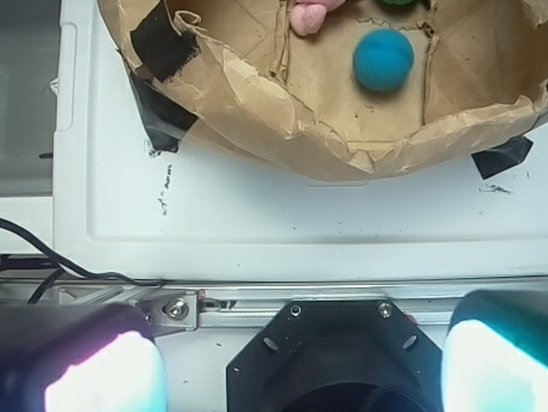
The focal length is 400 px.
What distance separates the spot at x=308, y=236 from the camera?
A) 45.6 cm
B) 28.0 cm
B)
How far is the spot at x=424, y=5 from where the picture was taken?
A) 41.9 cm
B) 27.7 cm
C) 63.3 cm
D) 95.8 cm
B)
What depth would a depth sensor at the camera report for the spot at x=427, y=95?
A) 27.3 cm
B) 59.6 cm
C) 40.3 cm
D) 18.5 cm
A)
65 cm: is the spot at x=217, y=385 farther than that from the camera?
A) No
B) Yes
A)
